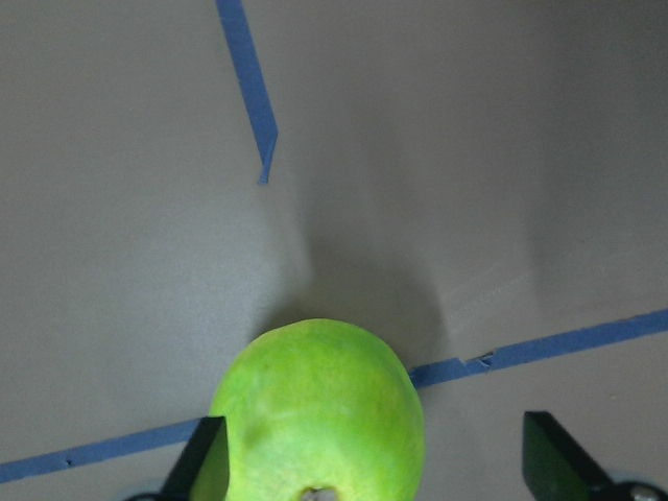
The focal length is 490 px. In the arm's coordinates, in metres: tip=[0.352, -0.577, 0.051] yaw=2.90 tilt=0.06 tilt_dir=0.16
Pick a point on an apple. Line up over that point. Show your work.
Apple: pixel (319, 412)
Going straight down, the gripper lands at: (371, 425)
Gap right in the picture: about -0.015 m
Gap up in the picture: about 0.009 m
Picture right, in the arm's axes = (cos(yaw), sin(yaw)) = (cos(2.90), sin(2.90)) = (-0.971, 0.239)
Picture up, in the arm's axes = (-sin(yaw), cos(yaw)) = (-0.239, -0.971)
Move = gap right * picture right + gap up * picture up = -0.015 * (-0.971, 0.239) + 0.009 * (-0.239, -0.971) = (0.012, -0.012) m
New position = tip + move = (0.352, -0.577) + (0.012, -0.012) = (0.364, -0.589) m
Distance to move = sqrt(0.012^2 + (-0.012)^2) = 0.017 m
Lined up to begin with (within 0.02 m)? 0.017 < 0.02, so yes
